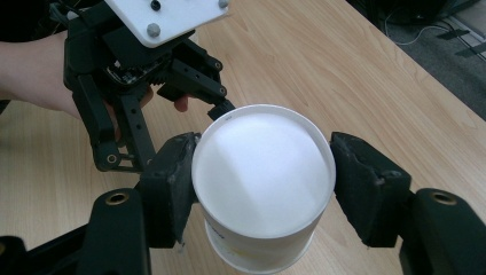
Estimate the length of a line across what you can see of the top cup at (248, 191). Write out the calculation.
Actual size: about 4.7 cm
Endpoints: (202, 205), (335, 168)
Size in pixels = sqrt((335 - 202)^2 + (205 - 168)^2) = 138 px
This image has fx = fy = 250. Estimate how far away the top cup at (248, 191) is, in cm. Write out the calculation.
Distance = focal length * actual size / size in pixels = 250 * 4.7 / 138 = 8.5 cm
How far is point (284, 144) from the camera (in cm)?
9.5
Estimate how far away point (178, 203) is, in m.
0.07
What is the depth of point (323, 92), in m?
0.35
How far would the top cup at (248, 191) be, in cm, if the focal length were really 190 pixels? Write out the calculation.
Distance = focal length * actual size / size in pixels = 190 * 4.7 / 138 = 6.5 cm
